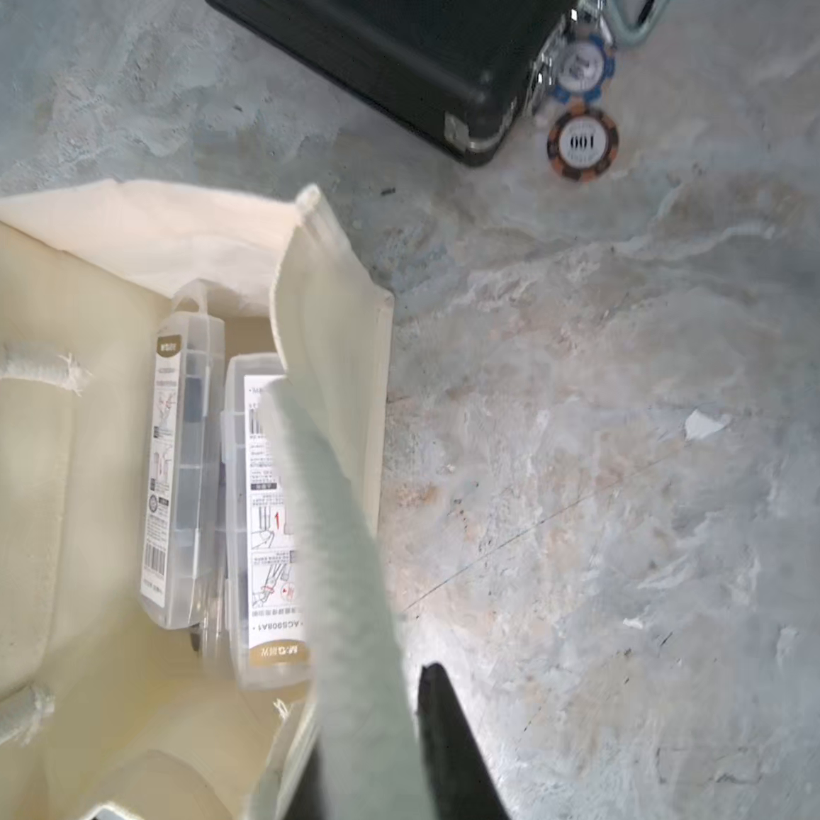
Tell me the width of the poker chip located at 583,137 in the real world. 44 millimetres.
I need the actual distance from the black case located at 437,60 to the poker chip located at 583,137, not the on-screen one. 109 millimetres.
Looking at this photo, what's the depth of the black case? 232 millimetres.
